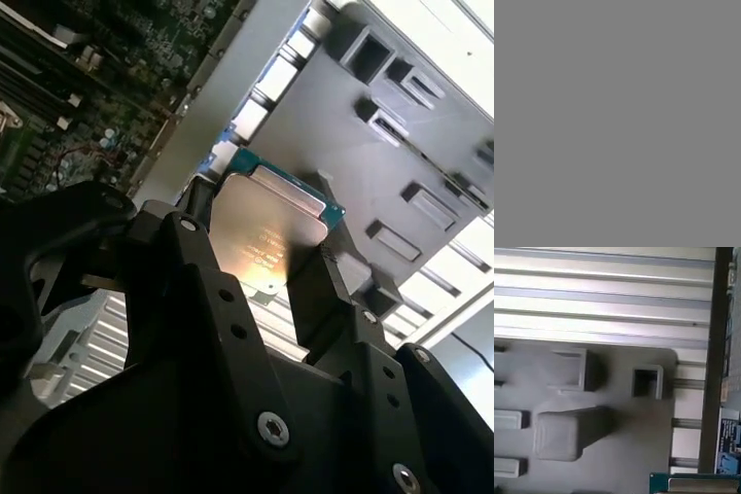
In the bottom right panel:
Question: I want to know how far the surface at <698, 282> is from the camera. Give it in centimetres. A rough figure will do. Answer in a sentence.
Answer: The surface at <698, 282> appears at a camera distance of 37 centimetres.

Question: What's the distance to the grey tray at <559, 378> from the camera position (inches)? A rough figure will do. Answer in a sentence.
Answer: Along the camera's viewing axis, the grey tray at <559, 378> is 15 inches out.

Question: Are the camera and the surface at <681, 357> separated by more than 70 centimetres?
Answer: Nope.

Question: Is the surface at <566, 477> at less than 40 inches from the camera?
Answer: Yep.

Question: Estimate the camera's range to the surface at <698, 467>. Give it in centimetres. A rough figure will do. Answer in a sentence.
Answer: The surface at <698, 467> is at a depth of 34 centimetres.

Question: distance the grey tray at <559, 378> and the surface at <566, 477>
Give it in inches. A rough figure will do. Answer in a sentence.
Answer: The vector from the grey tray at <559, 378> to the surface at <566, 477> has a length of 4 inches.

